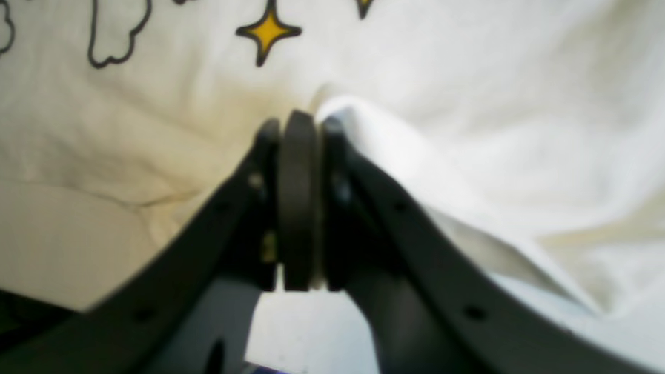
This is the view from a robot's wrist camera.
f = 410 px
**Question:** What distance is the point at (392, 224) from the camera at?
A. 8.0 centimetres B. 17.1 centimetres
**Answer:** A

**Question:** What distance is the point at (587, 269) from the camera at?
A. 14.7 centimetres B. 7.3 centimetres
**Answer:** A

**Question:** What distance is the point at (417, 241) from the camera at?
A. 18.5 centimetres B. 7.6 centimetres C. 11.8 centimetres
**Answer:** B

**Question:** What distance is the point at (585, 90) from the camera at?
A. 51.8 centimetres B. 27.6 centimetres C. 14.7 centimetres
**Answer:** C

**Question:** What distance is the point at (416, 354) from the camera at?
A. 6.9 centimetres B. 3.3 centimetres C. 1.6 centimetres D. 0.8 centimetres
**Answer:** A

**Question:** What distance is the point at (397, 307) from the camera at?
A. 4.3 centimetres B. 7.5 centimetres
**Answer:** B

